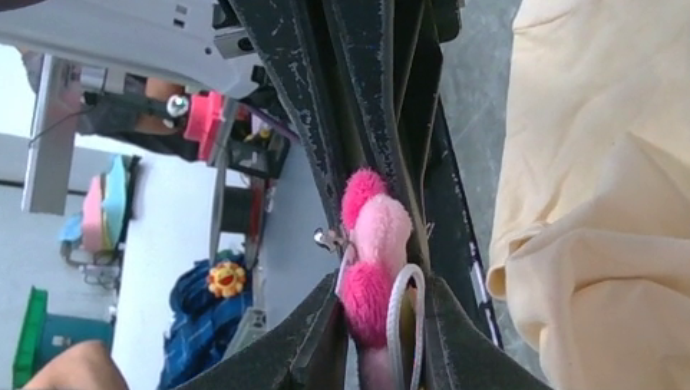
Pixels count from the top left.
| the spot at (86, 148) vs the spot at (332, 168) nearer | the spot at (332, 168) |
| the spot at (267, 313) distance from the spot at (528, 58) | 62.3 cm |
| estimated depth of the spot at (267, 313) | 91.1 cm |
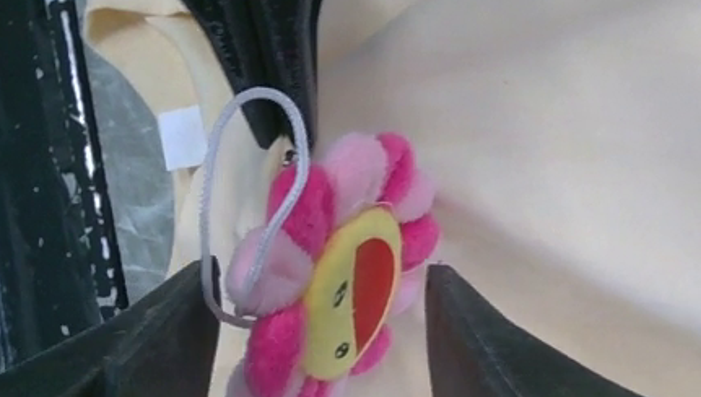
| the spot at (41, 155) vs the spot at (612, 56) nearer | the spot at (612, 56) |
| the spot at (41, 155) distance from the spot at (301, 370) | 22.9 cm |
| estimated depth of the spot at (462, 47) | 26.8 cm |
